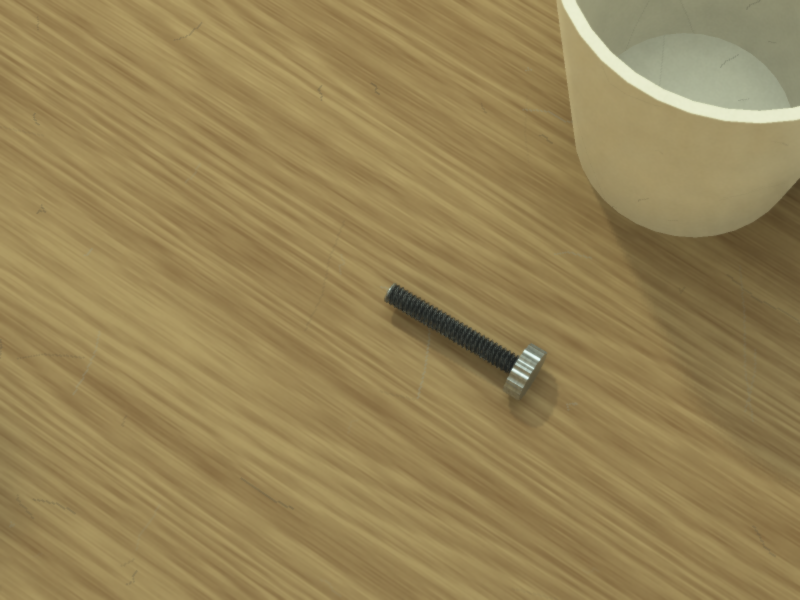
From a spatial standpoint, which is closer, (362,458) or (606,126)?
(606,126)

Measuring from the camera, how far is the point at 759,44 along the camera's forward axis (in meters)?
0.536

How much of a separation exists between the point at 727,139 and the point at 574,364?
0.304 ft

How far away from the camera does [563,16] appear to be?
0.449 metres

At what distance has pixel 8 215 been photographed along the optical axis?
1.736ft

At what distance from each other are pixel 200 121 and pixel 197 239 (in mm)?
35

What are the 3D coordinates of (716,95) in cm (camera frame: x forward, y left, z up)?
(53.7, -8.6, 5.6)

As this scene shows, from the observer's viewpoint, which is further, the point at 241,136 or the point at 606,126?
the point at 241,136

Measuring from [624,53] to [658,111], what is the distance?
0.106 metres

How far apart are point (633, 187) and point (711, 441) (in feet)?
0.224

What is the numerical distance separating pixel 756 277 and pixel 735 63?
0.202 feet

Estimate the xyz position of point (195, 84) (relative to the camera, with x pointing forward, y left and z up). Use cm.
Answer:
(54.3, 5.6, 5.9)

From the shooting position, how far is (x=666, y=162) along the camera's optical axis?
47.0 centimetres

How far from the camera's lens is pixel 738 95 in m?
0.537

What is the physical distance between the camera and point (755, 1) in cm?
52.4

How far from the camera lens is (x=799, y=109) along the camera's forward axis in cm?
43.2

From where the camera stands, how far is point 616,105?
454 millimetres

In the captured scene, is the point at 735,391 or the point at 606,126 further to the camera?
the point at 735,391

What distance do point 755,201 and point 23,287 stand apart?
19.2 centimetres

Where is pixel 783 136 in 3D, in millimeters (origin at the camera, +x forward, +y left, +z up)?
(442, -86, 37)

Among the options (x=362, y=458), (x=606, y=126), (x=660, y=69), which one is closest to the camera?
(x=606, y=126)

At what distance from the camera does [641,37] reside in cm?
54.0

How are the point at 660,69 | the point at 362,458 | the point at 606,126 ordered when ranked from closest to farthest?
the point at 606,126, the point at 362,458, the point at 660,69
